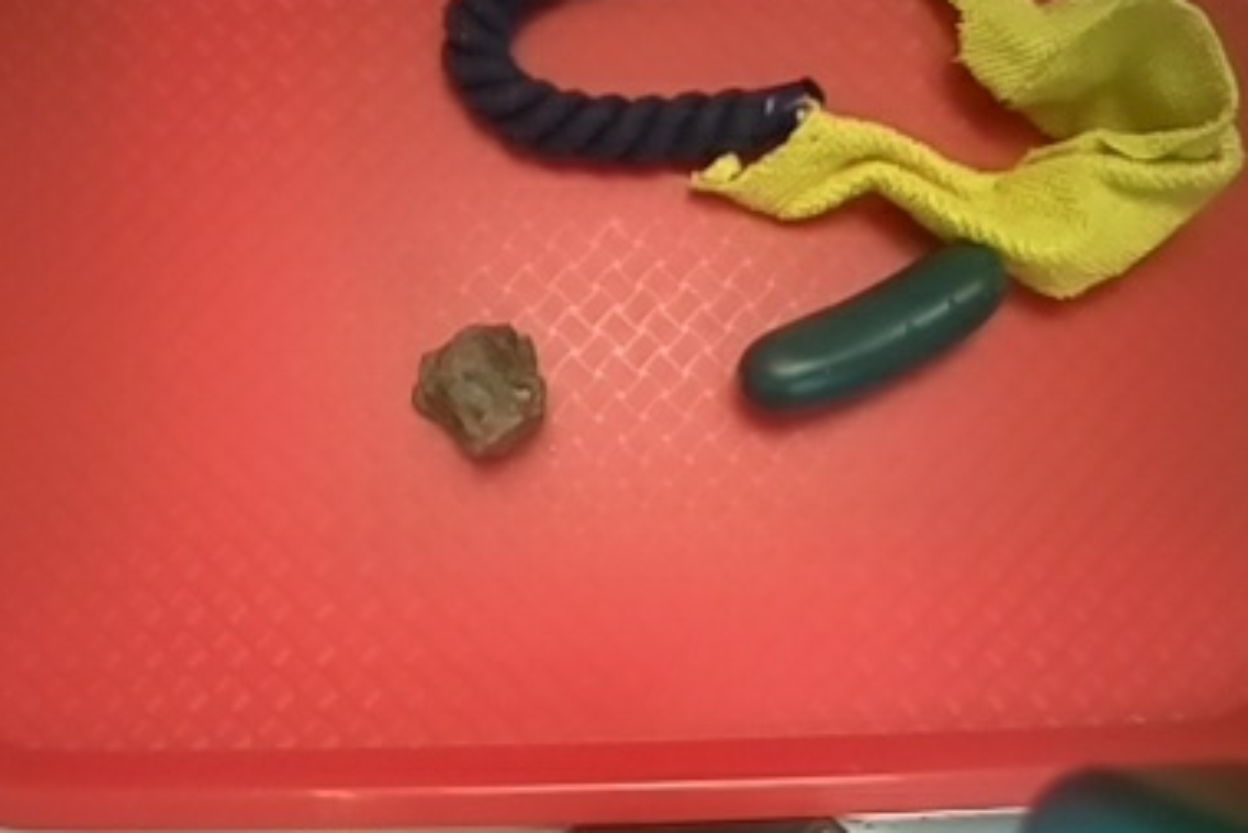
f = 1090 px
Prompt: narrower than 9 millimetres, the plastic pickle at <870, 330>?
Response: no

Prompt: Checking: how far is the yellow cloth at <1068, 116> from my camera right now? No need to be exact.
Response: approx. 286 millimetres

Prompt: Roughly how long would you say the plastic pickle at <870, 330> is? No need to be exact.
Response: approx. 74 millimetres

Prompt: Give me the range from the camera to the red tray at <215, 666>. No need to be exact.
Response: approx. 286 millimetres

